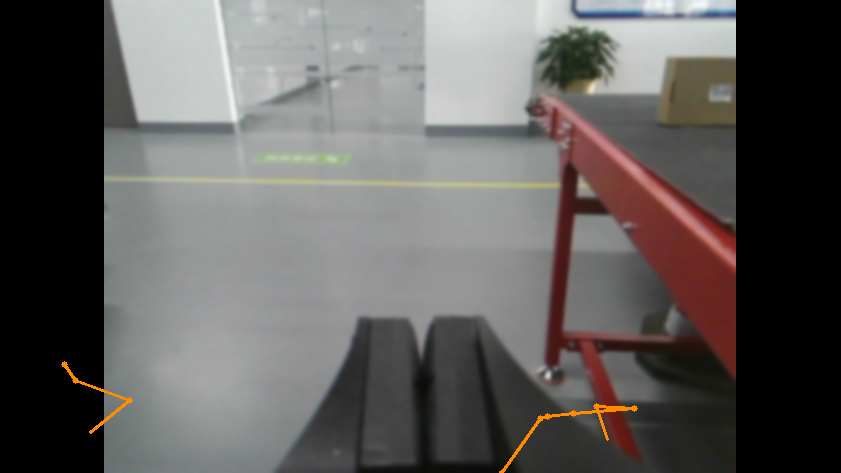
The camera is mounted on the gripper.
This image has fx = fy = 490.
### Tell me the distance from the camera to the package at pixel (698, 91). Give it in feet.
around 3.7 feet

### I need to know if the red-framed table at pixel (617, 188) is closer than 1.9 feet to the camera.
nope

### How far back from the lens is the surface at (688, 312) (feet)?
around 1.9 feet

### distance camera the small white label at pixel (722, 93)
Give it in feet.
around 3.7 feet

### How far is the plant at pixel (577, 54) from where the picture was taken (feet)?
around 12.9 feet

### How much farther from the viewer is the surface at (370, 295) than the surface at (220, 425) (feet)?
around 1.9 feet

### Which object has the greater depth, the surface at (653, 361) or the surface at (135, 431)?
the surface at (653, 361)

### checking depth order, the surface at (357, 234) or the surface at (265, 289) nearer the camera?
the surface at (265, 289)

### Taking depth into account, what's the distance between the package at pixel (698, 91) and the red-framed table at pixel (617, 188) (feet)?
around 1.5 feet

